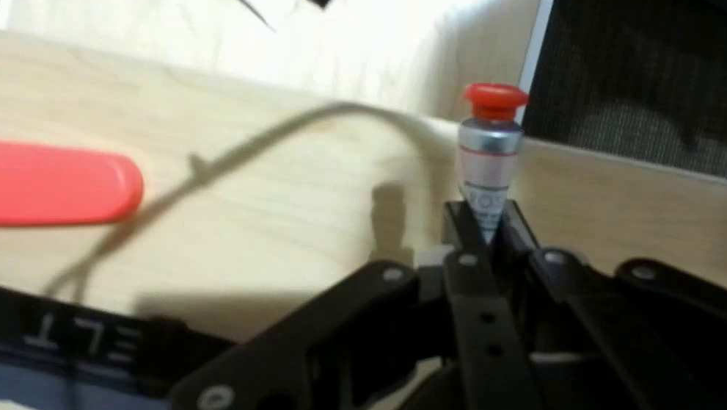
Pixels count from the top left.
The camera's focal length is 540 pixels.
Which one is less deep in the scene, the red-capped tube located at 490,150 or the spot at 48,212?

the red-capped tube located at 490,150

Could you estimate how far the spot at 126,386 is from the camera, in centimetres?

27.8 centimetres

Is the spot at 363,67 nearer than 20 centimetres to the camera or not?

no

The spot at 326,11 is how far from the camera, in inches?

13.5 inches

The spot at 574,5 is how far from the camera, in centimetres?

100.5 centimetres

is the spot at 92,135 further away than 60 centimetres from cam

no

